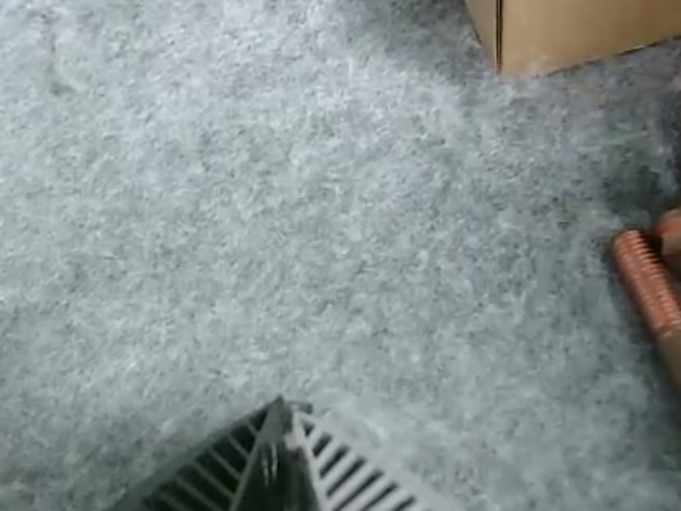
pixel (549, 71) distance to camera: 21.5 cm
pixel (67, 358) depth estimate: 20.2 cm
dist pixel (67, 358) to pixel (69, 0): 14.5 cm
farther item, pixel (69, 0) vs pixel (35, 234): pixel (69, 0)
